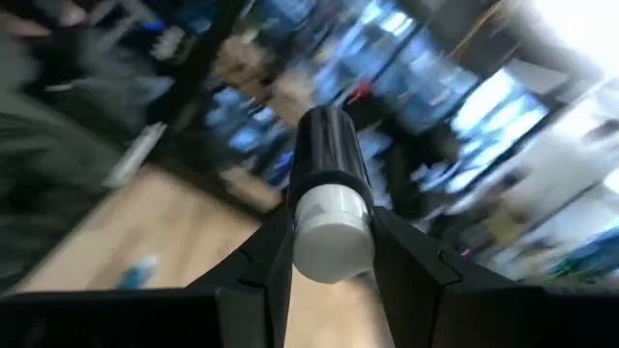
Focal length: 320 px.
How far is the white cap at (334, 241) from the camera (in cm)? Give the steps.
Actual span ~ 3.2 cm
Edges: (334, 185), (334, 282)
Apparent span = 282 - 185 = 97 px
Distance = focal length * actual span / apparent span = 320 * 3.2 / 97 = 10.6 cm
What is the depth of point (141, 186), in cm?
67.0
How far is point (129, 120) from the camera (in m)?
0.776
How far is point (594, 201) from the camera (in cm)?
315.6
